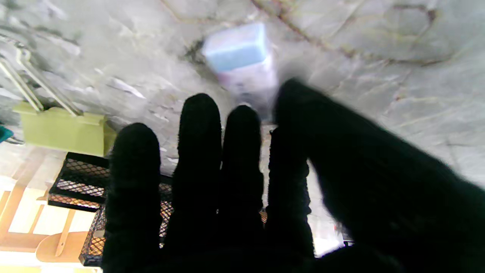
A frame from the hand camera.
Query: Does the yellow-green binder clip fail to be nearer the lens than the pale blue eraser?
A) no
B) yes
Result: B
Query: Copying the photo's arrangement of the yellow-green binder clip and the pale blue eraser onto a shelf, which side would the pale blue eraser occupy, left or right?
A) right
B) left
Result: A
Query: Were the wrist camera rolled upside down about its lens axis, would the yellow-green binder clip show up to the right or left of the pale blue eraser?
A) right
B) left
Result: A
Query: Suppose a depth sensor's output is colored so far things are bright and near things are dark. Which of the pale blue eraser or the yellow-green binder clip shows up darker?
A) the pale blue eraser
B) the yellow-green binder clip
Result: A
